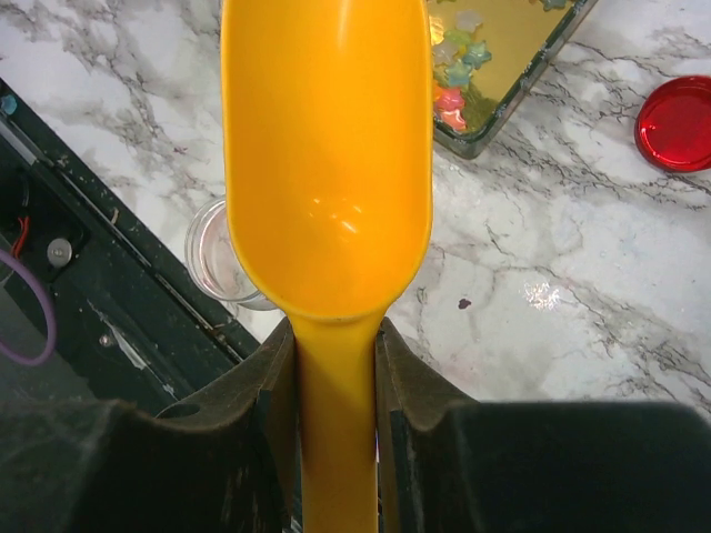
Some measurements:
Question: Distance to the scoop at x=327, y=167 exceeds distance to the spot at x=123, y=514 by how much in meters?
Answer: 0.100 m

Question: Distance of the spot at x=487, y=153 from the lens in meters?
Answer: 0.335 m

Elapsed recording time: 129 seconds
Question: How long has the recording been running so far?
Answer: 129 seconds

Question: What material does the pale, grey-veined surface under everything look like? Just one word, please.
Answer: Marble

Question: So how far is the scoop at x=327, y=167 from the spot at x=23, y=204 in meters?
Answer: 0.445 m

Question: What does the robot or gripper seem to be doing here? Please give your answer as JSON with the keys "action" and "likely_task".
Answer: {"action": "holding a yellow-orange scoop above the table", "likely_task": "scooping small colourful star-shaped pieces from a tray"}

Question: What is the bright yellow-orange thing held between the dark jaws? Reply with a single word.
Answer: Scoop

